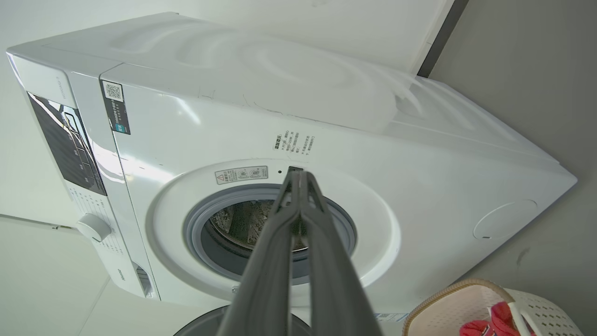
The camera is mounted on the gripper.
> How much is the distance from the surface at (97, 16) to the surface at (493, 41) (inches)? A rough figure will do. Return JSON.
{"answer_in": 45}
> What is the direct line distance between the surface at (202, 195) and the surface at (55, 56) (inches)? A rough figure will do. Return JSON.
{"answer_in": 10}
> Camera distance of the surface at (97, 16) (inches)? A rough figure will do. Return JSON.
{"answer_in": 27}
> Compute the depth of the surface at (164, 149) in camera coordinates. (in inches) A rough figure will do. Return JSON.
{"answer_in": 12}
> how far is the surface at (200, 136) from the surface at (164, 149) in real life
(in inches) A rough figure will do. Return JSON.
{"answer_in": 2}
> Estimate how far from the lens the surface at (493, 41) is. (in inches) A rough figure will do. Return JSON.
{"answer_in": 23}
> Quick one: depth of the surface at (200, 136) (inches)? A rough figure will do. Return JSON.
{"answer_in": 11}
